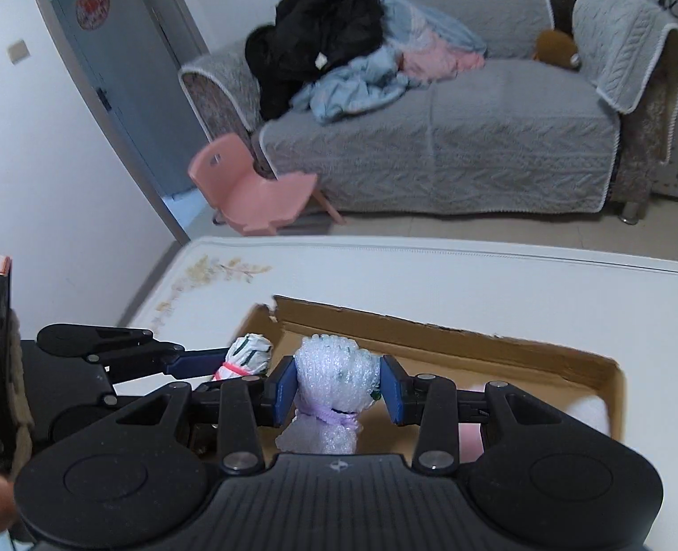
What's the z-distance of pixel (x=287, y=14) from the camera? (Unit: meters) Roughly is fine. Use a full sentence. Pixel (x=287, y=14) is at a depth of 0.84 m.
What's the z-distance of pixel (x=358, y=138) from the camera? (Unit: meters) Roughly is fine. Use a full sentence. Pixel (x=358, y=138) is at a depth of 0.83 m.
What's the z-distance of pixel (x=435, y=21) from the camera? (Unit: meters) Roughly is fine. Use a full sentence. Pixel (x=435, y=21) is at a depth of 0.84 m.
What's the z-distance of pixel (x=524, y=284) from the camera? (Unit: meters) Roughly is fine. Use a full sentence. Pixel (x=524, y=284) is at a depth of 0.27 m.
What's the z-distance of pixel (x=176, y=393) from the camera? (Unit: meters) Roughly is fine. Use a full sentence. Pixel (x=176, y=393) is at a depth of 0.08 m.
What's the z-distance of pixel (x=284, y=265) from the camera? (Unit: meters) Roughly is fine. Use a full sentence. Pixel (x=284, y=265) is at a depth of 0.37 m.
